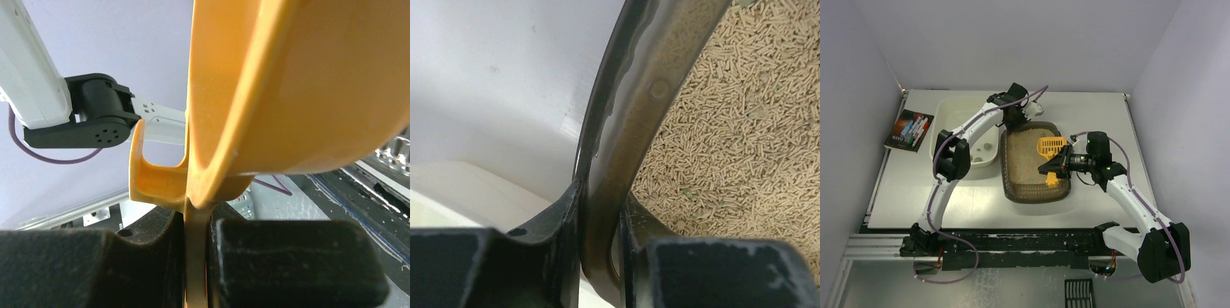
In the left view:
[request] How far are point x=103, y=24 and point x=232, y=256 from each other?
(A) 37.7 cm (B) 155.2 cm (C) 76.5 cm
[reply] C
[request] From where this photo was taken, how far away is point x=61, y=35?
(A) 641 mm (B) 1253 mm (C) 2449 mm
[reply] A
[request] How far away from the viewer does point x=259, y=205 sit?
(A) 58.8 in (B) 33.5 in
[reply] B
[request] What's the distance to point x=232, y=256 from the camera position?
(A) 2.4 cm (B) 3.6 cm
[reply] B
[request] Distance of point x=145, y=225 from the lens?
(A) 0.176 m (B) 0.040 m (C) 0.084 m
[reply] C
